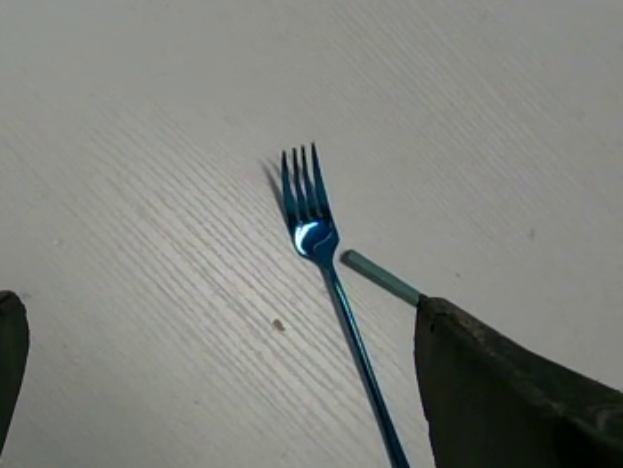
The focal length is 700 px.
From the lens, pixel (280, 139) is about 36 cm away.
Relative to the camera, pixel (467, 114) sits at a depth of 39 cm.
The range from the camera to the fork at (355, 349) is 35 cm.
